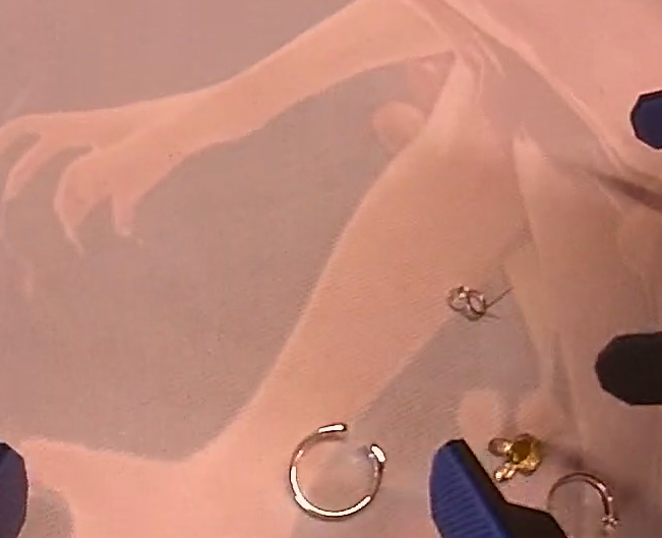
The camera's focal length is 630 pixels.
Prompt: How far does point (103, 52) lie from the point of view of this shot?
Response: 195mm.

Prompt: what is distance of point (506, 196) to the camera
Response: 186mm.

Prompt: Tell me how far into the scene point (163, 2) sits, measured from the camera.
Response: 213mm.

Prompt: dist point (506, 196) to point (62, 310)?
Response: 132mm.

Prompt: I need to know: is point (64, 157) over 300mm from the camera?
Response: No.

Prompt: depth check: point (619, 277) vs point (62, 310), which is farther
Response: Point (619, 277).

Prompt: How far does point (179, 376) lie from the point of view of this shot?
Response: 143mm.

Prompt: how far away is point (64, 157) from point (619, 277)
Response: 172mm.

